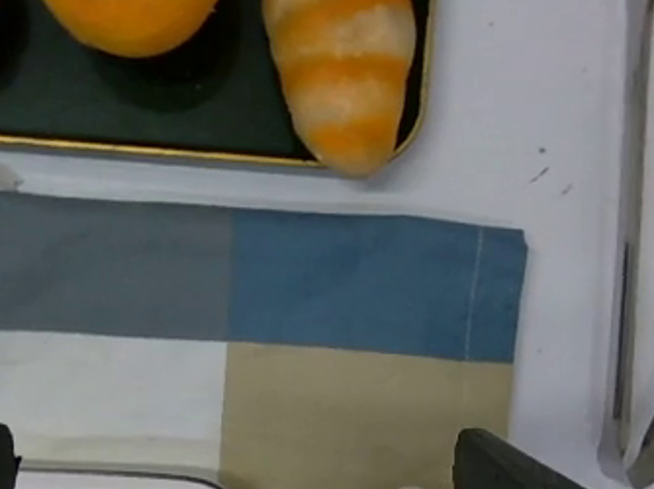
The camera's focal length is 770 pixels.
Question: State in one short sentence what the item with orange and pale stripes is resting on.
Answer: The striped item is resting on a dark tray with a gold rim.

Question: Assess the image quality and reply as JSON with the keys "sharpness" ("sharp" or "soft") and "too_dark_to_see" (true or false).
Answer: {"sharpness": "soft", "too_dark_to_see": false}

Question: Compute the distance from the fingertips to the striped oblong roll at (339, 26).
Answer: 22.5 centimetres

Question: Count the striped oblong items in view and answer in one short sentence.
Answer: There is one striped oblong item in view.

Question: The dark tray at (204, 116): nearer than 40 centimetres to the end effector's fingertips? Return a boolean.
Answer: true

